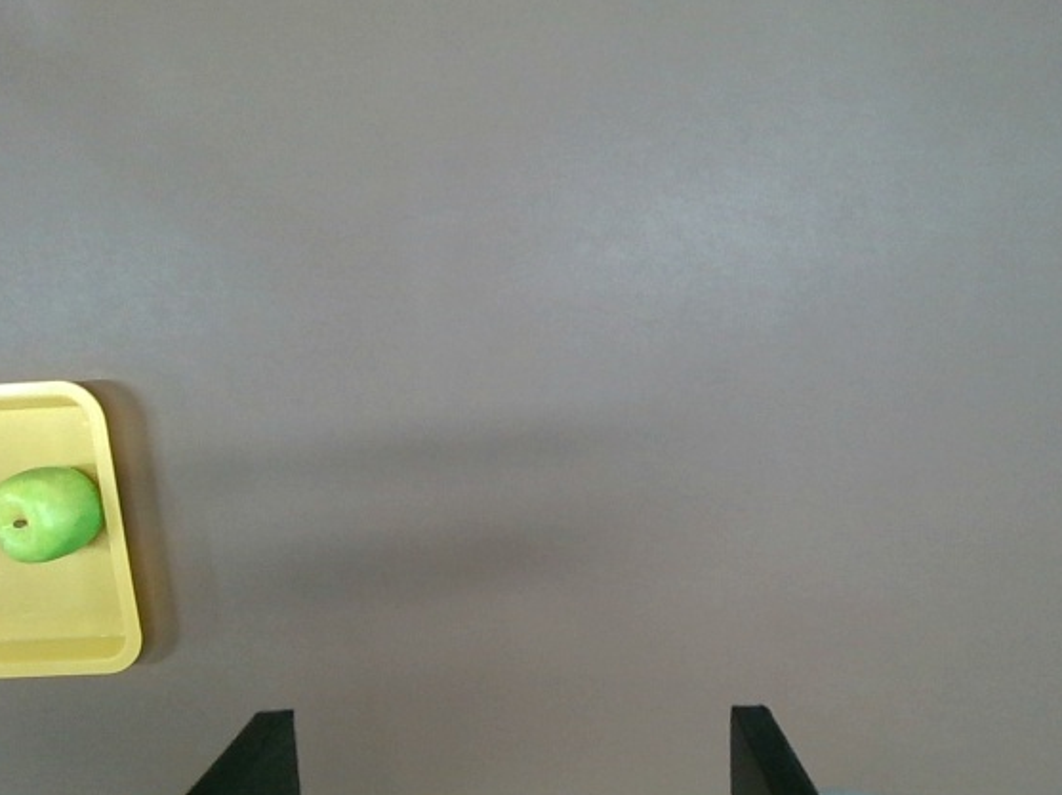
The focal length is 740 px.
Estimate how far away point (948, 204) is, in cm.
58.2
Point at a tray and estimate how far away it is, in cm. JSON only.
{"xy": [42, 639], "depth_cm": 68.5}
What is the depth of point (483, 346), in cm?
62.0
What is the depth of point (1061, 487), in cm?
61.7
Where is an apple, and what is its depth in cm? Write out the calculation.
Location: (42, 511)
Edge pixels: (31, 469), (56, 557)
Size in the image = sqrt((56 - 31)^2 + (557 - 469)^2) = 91 px
Physical size: about 7.5 cm
Depth = focal length * physical size / size in the image = 740 * 7.5 / 91 = 61.0 cm
